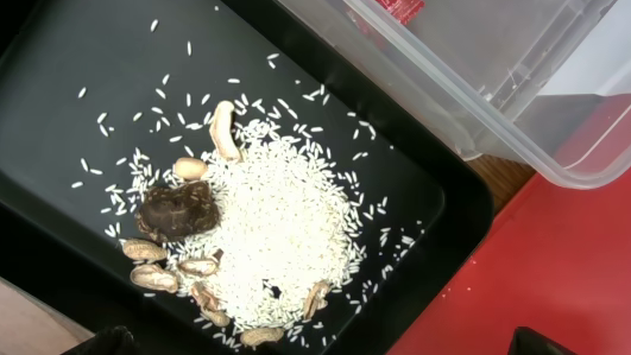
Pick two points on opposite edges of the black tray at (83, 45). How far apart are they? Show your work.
Real span ≈ 26.3 cm
Edge pixels: (3, 57), (419, 310)
Span in pixels = √((419 - 3)² + (310 - 57)²) = 487 px
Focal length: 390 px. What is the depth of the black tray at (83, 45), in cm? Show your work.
Distance from the camera = focal length × real span / span in pixels = 390 × 26.3 / 487 = 21.1 cm
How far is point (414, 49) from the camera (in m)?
0.123
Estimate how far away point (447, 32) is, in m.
0.219
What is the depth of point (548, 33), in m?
0.223
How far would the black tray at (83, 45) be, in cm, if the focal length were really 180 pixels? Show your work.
Distance from the camera = focal length × real span / span in pixels = 180 × 26.3 / 487 = 9.7 cm
